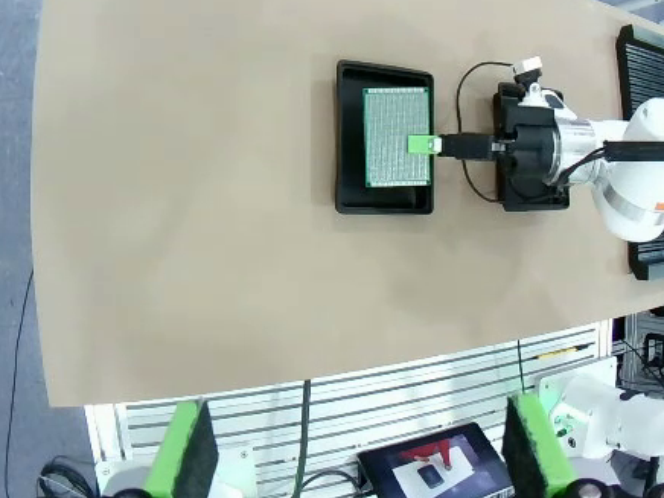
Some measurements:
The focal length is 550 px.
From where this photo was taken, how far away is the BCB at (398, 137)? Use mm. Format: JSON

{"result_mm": 649}

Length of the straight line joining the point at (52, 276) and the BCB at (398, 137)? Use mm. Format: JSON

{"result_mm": 432}

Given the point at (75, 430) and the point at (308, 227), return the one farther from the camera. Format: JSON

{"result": "point at (75, 430)"}

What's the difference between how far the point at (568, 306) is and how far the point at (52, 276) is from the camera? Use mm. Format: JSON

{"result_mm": 312}

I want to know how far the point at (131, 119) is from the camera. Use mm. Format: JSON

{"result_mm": 578}

